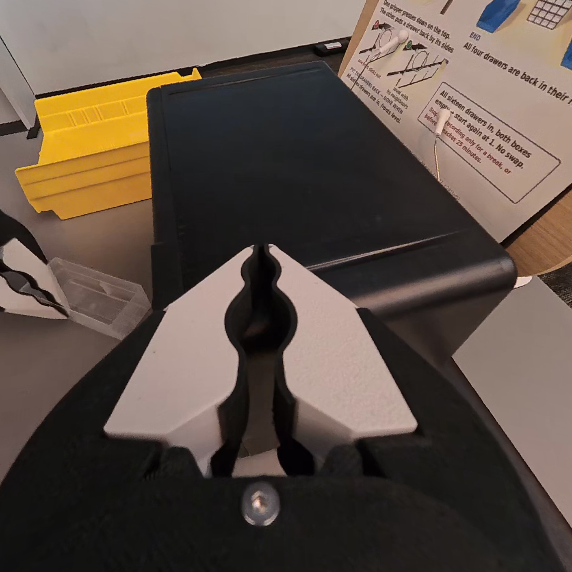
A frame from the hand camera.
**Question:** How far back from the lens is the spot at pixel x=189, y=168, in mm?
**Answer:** 199

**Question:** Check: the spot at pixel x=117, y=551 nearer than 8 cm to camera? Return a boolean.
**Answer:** true

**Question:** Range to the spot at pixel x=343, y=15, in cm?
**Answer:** 262.3

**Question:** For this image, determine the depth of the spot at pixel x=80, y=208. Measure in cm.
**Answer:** 48.1

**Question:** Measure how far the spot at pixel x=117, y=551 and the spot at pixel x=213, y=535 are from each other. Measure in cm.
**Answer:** 1.3

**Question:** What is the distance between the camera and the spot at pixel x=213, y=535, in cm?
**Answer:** 4.7

